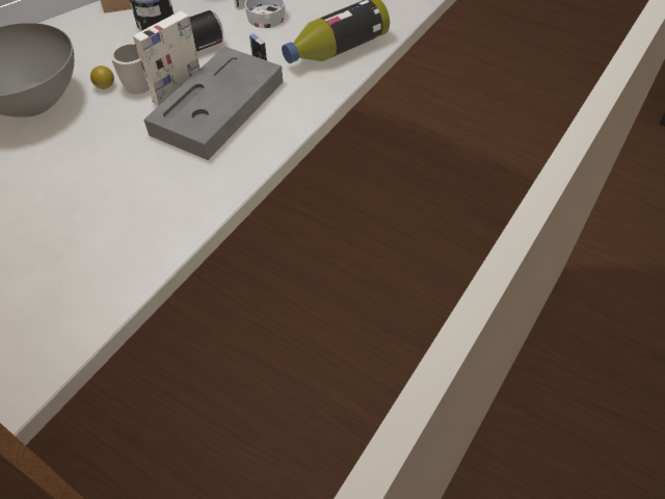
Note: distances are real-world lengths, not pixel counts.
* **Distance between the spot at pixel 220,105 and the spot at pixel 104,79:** 20.0 cm
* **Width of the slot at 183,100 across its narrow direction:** 1.8 cm
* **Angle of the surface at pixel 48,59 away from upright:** 38 deg
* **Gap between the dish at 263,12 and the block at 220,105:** 10.5 cm
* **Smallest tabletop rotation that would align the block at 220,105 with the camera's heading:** 30 deg
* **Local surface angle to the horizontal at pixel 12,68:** 49 deg
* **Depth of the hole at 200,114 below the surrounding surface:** 0.8 cm
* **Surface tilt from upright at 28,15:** 0 deg
